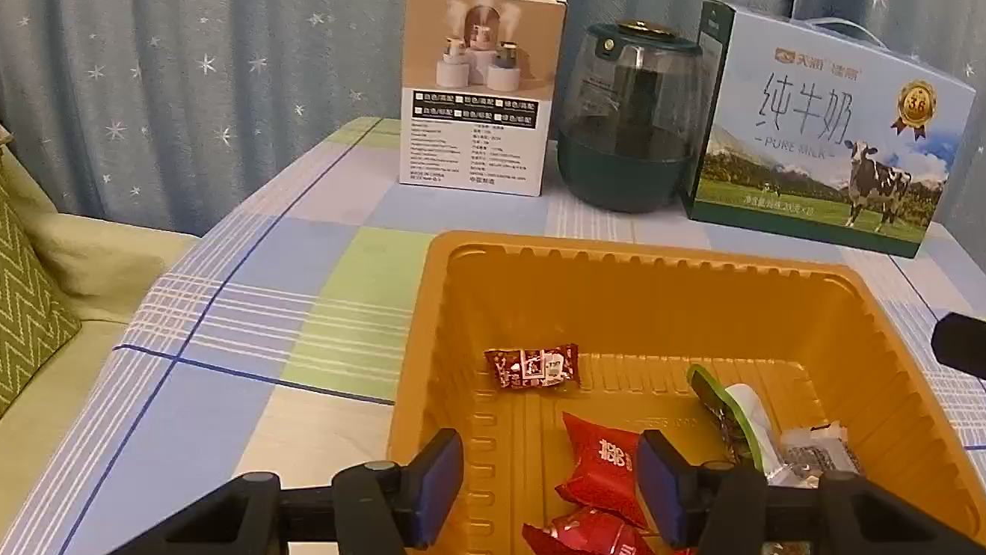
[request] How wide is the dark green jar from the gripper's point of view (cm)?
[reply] about 12.3 cm
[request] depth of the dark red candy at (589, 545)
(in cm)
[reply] about 19.2 cm
